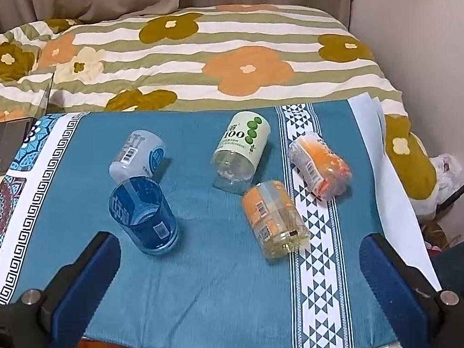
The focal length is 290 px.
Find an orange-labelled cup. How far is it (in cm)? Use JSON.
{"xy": [273, 218], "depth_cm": 31.4}
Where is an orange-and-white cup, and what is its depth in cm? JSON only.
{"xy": [319, 165], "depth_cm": 36.5}
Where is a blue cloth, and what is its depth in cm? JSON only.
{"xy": [218, 256], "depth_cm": 34.3}
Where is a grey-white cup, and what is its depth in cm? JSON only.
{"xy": [138, 155], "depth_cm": 38.1}
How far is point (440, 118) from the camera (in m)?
0.77
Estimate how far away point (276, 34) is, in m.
1.07
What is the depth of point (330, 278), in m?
0.32
